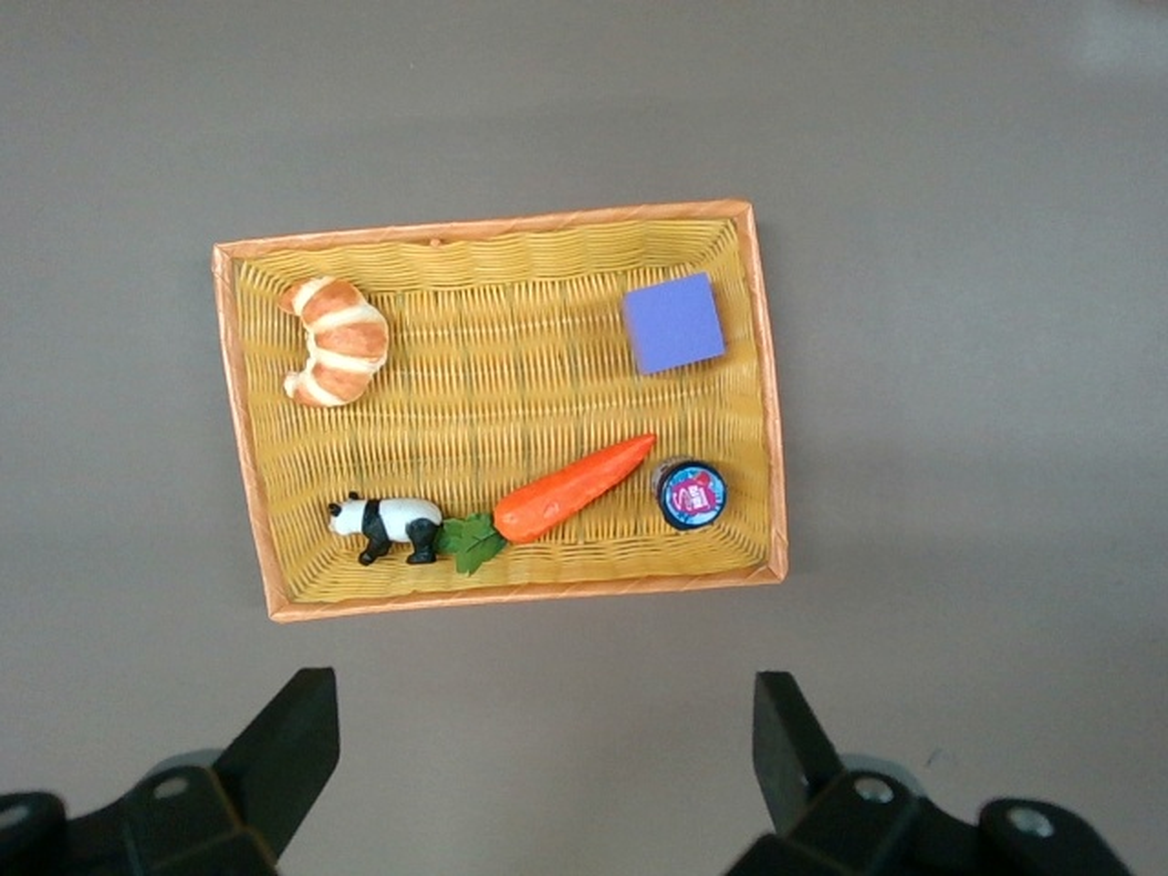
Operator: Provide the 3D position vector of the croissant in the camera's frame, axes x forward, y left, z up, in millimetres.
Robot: [522, 179, 86]
